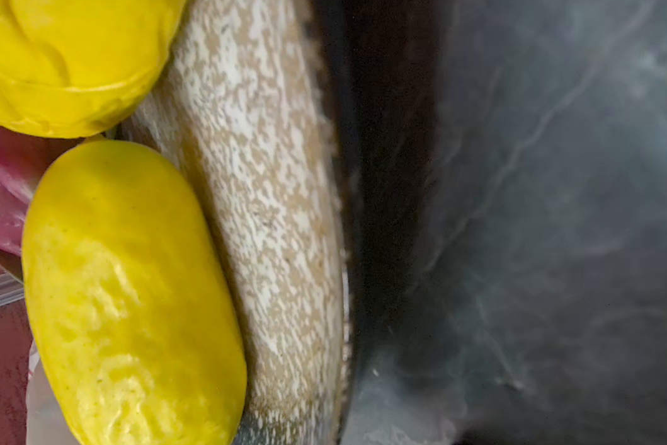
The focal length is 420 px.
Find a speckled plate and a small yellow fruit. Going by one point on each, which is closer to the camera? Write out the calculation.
Speckled plate: at (245, 115), depth ≈ 8.5 cm
Small yellow fruit: at (128, 296), depth ≈ 10.7 cm
Compare the depths: 8.5 < 10.7
Closer to the camera: speckled plate
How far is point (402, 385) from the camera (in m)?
0.103
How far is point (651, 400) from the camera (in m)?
0.056
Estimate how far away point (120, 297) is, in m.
0.107
